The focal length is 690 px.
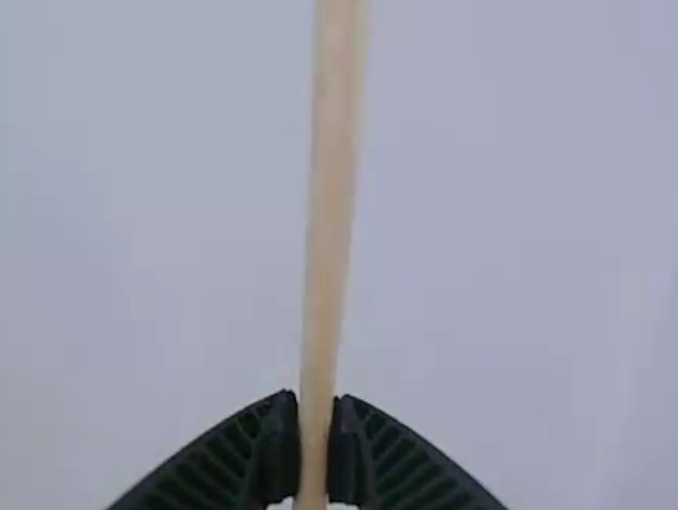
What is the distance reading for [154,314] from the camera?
0.36m

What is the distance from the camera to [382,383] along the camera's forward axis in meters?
0.42

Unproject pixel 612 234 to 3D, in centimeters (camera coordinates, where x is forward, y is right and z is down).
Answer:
(43.4, 17.1, -1.3)

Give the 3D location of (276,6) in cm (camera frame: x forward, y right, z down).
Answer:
(32.4, -2.9, -11.4)

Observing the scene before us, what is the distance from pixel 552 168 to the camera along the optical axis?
40.2 cm

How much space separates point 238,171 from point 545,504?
33.3 centimetres

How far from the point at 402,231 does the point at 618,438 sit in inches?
9.59

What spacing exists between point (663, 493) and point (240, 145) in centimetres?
37.0

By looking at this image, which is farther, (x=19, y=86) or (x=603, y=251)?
(x=603, y=251)

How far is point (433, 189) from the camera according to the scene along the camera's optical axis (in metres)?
0.39

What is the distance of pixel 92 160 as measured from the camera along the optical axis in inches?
12.68

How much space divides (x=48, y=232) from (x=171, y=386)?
10.2 cm

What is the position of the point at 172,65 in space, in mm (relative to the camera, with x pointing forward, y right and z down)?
(319, -76, -86)

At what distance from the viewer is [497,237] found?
410mm

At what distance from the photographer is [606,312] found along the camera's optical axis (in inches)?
17.98

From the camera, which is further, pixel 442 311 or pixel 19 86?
pixel 442 311

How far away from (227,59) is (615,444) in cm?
38.0

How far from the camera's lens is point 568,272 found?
17.13 inches

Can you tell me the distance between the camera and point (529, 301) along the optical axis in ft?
1.43

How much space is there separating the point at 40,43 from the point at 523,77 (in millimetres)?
238
